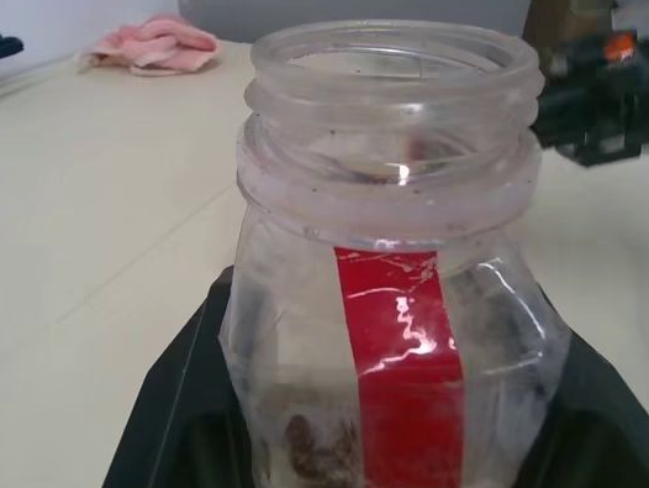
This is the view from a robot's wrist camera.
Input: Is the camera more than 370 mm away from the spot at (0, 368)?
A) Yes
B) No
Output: B
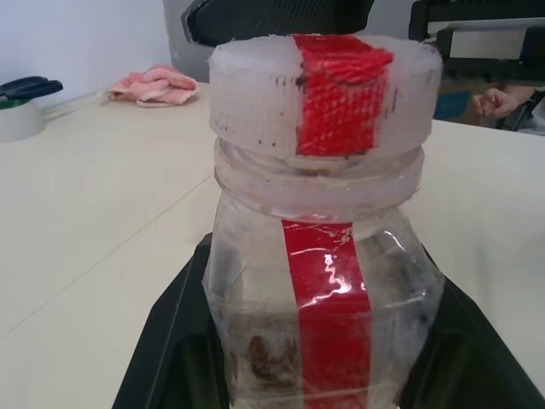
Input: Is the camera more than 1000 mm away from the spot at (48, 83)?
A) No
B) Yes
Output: A
